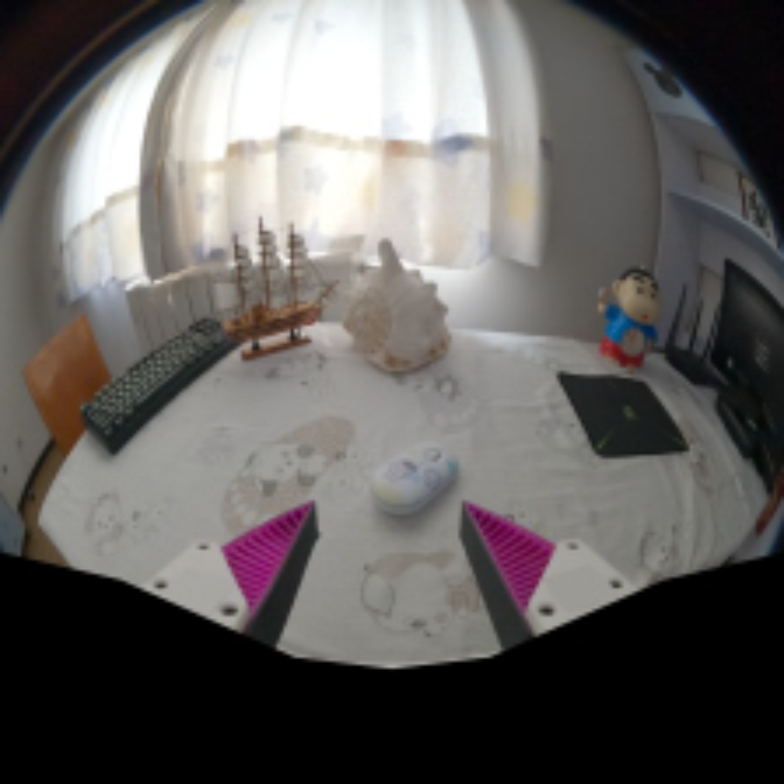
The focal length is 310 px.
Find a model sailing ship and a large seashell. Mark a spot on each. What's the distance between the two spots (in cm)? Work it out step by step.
Model sailing ship: pixel (274, 302), depth ≈ 49.0 cm
Large seashell: pixel (397, 323), depth ≈ 45.7 cm
Offset across the image ≈ 21.8 cm
Depth offset = 49.0 - 45.7 = 3.3 cm
Total distance = √(offset across the image² + depth offset²) = √(21.8² + 3.3²) = 22.0 cm
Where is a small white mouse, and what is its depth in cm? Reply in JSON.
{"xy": [418, 477], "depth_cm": 28.4}
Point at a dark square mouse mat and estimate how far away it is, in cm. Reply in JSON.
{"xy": [628, 421], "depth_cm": 38.7}
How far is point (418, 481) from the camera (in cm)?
28.0
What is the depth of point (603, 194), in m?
0.562
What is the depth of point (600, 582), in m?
0.065
